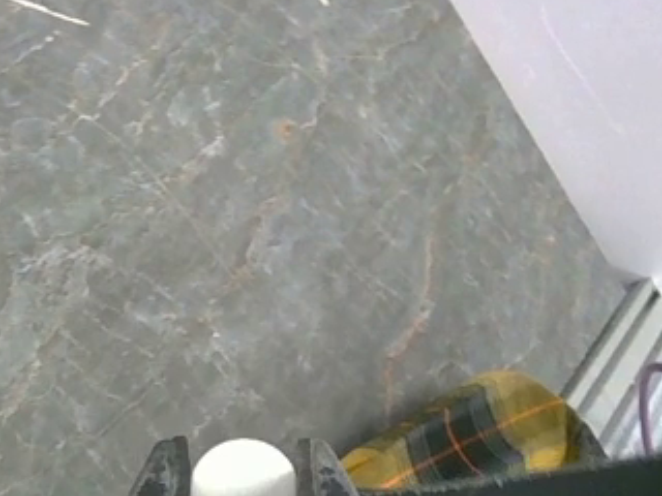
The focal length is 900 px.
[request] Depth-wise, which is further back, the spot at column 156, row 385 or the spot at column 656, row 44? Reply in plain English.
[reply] The spot at column 656, row 44.
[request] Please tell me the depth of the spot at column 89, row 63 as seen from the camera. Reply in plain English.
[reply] I'd estimate 47.8 centimeters.
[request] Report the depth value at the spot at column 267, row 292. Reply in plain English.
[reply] It's about 50.4 centimeters away.
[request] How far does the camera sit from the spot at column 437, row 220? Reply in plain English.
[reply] Estimated at 63.7 centimeters.
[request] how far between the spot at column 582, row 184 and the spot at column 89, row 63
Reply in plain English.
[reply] I'd say 47.2 centimeters.
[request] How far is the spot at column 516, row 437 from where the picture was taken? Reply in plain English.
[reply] 51.2 centimeters from the camera.
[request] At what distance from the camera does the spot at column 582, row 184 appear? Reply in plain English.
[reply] Depth: 79.9 centimeters.
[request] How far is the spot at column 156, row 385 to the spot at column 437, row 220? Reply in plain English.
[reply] ~27.3 centimeters
